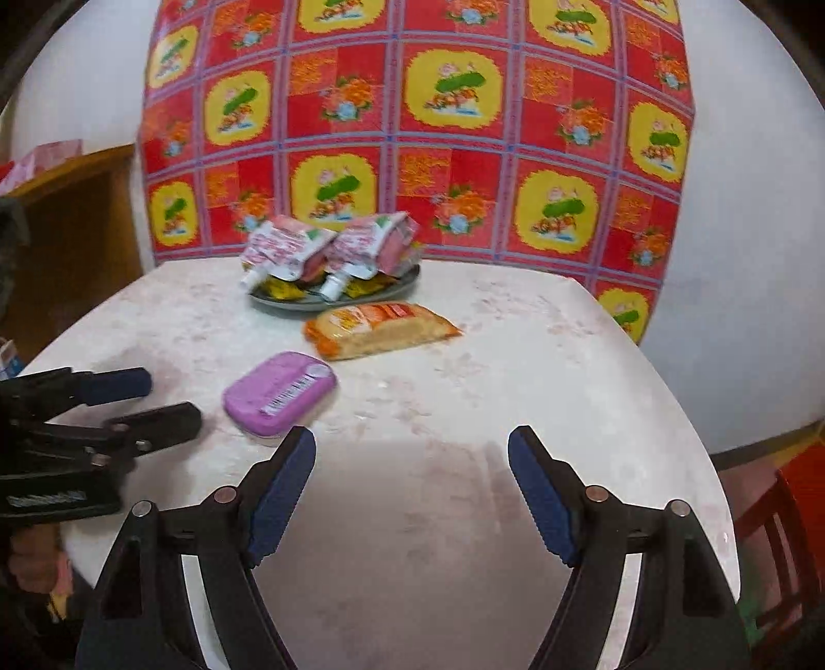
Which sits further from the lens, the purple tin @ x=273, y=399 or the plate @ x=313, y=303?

The plate

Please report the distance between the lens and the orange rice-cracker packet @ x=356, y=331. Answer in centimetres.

19.4 cm

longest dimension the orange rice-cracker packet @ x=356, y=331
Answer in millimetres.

94 mm

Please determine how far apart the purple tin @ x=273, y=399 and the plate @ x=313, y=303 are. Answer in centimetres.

11.0 cm

